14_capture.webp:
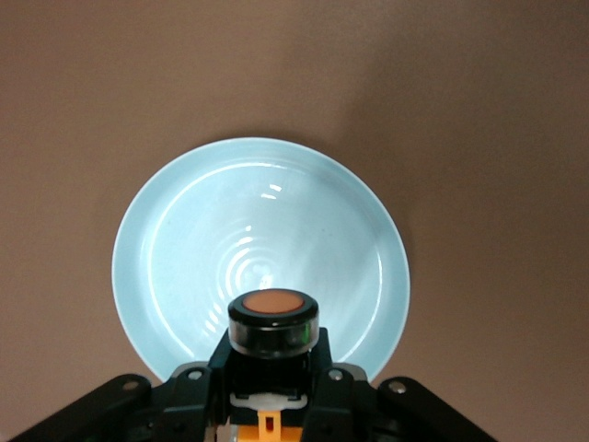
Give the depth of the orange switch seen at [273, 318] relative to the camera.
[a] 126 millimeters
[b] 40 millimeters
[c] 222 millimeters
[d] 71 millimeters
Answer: [a]
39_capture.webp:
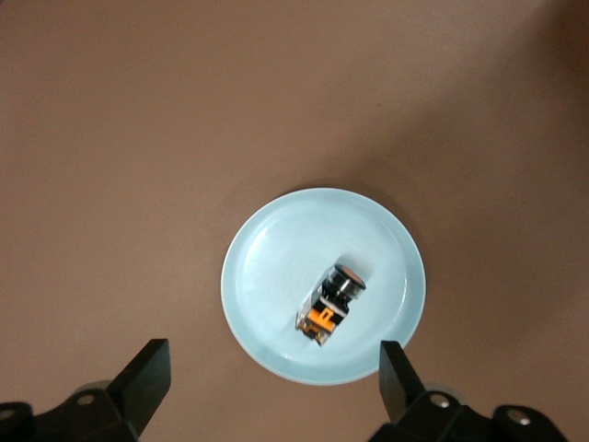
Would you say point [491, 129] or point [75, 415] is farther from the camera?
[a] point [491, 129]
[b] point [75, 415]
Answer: [a]
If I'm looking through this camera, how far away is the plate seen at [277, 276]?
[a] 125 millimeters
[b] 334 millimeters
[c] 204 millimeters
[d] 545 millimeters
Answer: [b]
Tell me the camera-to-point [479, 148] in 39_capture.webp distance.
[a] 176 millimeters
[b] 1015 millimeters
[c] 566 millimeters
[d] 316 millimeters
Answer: [d]
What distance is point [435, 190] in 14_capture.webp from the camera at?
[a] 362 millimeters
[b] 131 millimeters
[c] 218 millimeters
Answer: [c]
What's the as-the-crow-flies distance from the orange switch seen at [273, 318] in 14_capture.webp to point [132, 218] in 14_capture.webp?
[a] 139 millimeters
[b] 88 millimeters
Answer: [a]
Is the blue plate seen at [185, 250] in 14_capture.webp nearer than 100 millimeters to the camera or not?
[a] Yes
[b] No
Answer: [b]
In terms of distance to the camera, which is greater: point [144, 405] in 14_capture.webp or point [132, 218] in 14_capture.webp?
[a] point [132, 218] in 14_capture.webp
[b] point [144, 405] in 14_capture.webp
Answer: [a]
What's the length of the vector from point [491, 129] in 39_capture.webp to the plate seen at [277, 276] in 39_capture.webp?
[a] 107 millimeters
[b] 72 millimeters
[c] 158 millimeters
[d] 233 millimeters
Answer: [d]
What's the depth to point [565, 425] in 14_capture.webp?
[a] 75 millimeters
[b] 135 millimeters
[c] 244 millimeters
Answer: [c]
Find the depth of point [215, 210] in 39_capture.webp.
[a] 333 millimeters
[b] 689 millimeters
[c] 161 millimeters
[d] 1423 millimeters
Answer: [a]
